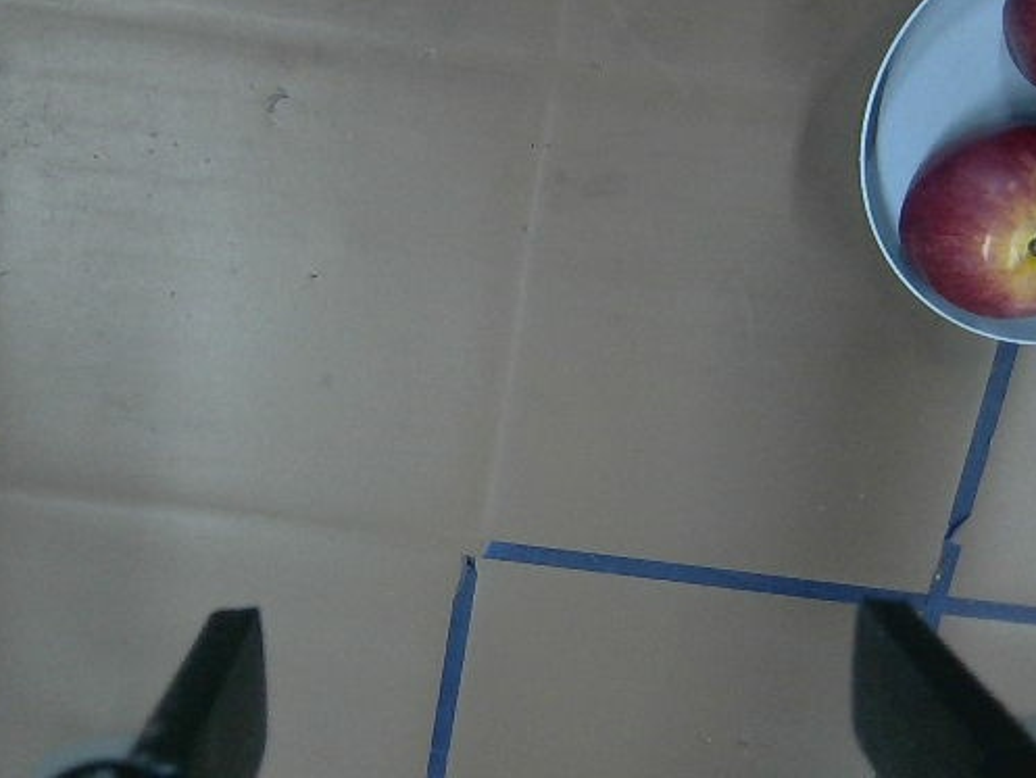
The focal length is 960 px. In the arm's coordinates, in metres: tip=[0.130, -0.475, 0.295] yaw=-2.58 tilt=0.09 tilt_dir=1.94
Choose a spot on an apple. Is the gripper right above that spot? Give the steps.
Apple: pixel (1003, 234)
Going straight down, the gripper lands at: (520, 287)
Gap right in the picture ≈ 0.185 m
Gap up in the picture ≈ 0.031 m
Picture right, in the arm's axes = (cos(yaw), sin(yaw)) = (cos(-2.58), sin(-2.58)) = (-0.846, -0.533)
Picture up, in the arm's axes = (-sin(yaw), cos(yaw)) = (0.533, -0.846)
Move = gap right * picture right + gap up * picture up = 0.185 * (-0.846, -0.533) + 0.031 * (0.533, -0.846) = (-0.140, -0.125) m
Target = tip + move = (0.130, -0.475) + (-0.140, -0.125) = (-0.010, -0.600) m
Distance to move = sqrt((-0.140)^2 + (-0.125)^2) = 0.188 m
Lined up (within 0.02 m)? 0.188 >= 0.02, so no
